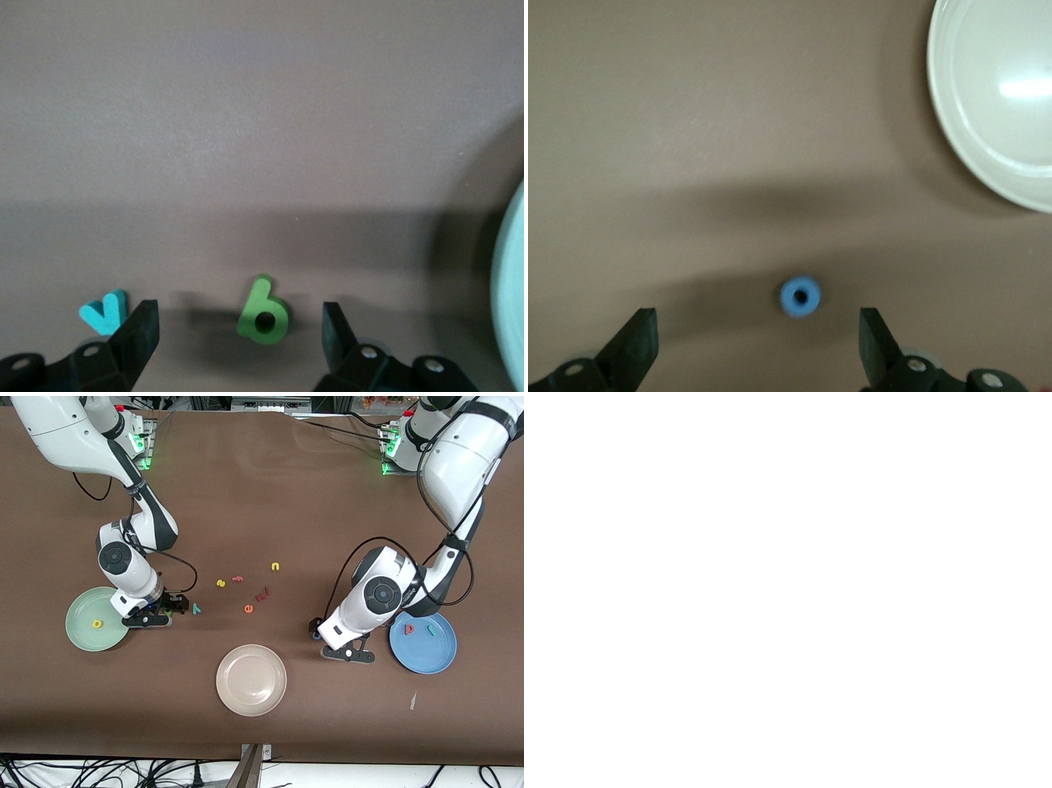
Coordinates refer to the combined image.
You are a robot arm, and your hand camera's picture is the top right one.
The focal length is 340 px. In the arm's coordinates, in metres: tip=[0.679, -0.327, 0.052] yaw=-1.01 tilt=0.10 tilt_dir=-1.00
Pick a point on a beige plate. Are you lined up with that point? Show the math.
Beige plate: at (955, 103)
Spot straight below the gripper: (755, 271)
Gap right in the picture ≈ 0.135 m
Gap up in the picture ≈ 0.108 m
Picture right, in the arm's axes = (cos(yaw), sin(yaw)) = (cos(-1.01), sin(-1.01)) = (0.532, -0.847)
Picture up, in the arm's axes = (-sin(yaw), cos(yaw)) = (0.847, 0.532)
Move = gap right × picture right + gap up × picture up = 0.135 × (0.532, -0.847) + 0.108 × (0.847, 0.532) = (0.163, -0.057) m
Target = tip + move = (0.679, -0.327) + (0.163, -0.057) = (0.842, -0.384) m
Distance to move = √(0.163² + (-0.057)²) = 0.173 m
Lined up (within 0.02 m)? 0.173 ≥ 0.02, so no
